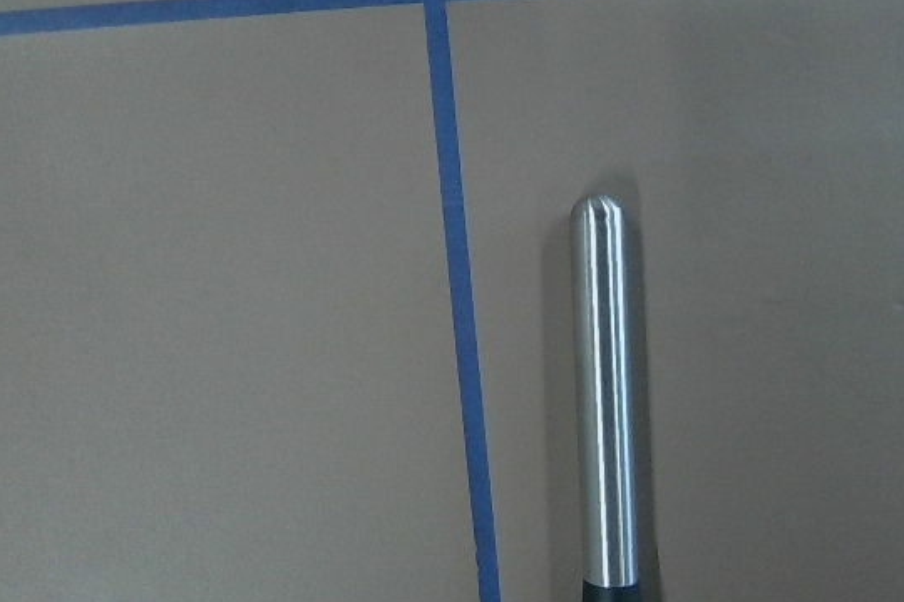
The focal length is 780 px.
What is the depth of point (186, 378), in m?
0.35
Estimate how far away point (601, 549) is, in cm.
35.8
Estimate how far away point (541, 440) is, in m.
0.36
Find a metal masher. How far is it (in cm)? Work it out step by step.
Location: (606, 432)
Edge pixels: (580, 431), (637, 430)
Apparent span = √((637 - 580)² + (431 - 430)²) = 57 px
Actual span ≈ 2.6 cm
Distance = focal length × actual span / apparent span = 780 × 2.6 / 57 = 35.6 cm
